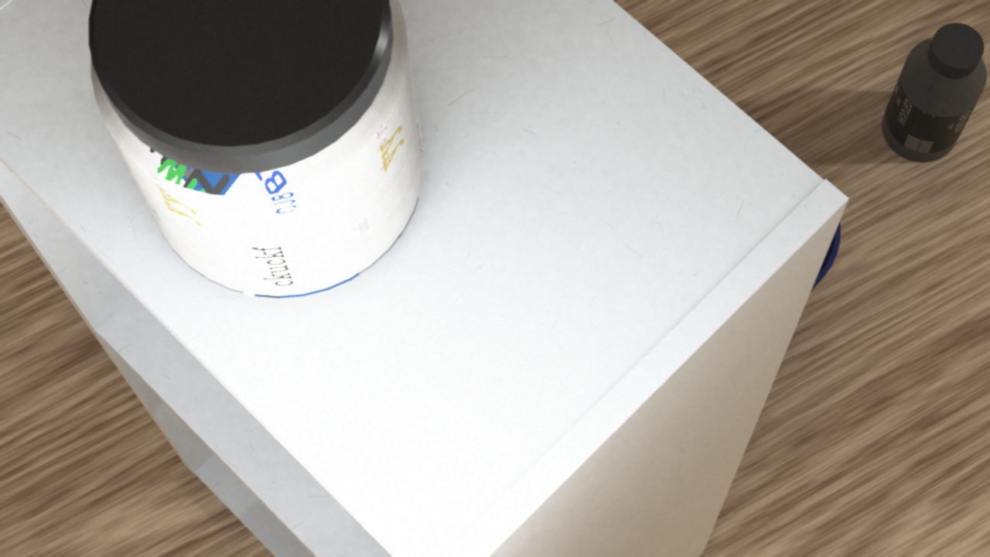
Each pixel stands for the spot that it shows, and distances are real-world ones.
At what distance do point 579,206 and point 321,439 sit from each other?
110mm

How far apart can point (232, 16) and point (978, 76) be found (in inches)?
27.09

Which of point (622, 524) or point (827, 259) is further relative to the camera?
point (827, 259)

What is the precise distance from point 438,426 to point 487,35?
0.440 ft

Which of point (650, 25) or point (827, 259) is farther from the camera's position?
point (650, 25)

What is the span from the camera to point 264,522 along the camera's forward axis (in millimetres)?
1059

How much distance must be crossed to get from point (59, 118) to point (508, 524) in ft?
0.651

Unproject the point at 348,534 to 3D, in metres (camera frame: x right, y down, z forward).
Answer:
(-0.065, 0.113, 0.795)

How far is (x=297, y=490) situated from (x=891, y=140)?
0.511 meters

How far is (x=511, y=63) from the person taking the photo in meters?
0.589

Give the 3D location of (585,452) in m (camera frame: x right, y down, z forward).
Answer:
(0.027, 0.052, 0.541)

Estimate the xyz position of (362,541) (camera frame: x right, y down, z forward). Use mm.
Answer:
(-58, 116, 794)

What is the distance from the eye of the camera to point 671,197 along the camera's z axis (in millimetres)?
571

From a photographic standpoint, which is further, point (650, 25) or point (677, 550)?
point (650, 25)

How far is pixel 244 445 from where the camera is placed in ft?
2.659

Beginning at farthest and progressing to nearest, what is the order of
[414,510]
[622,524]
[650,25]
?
[650,25] > [622,524] > [414,510]

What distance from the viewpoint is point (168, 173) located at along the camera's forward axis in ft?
1.584

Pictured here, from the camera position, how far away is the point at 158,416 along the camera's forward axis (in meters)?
0.965

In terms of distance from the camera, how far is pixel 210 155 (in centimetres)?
46.6

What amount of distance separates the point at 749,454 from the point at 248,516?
29.9 centimetres

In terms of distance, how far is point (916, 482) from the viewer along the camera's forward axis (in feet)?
3.509

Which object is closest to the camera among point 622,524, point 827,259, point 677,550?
point 622,524

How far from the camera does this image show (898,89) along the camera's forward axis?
109.9cm
